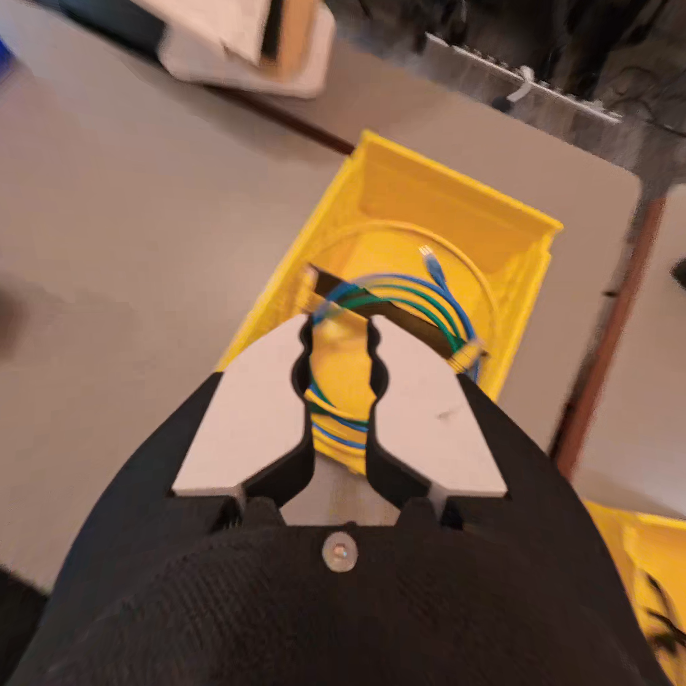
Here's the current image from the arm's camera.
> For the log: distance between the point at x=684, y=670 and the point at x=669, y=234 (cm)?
Around 47.5 centimetres.
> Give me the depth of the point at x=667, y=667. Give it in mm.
The point at x=667, y=667 sits about 305 millimetres away.
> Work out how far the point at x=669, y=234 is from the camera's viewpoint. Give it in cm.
39.6 centimetres or so.
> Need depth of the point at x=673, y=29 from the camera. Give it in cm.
Roughly 142.9 centimetres.
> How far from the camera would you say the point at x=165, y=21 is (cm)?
Around 43.7 centimetres.
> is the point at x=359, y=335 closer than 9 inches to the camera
No
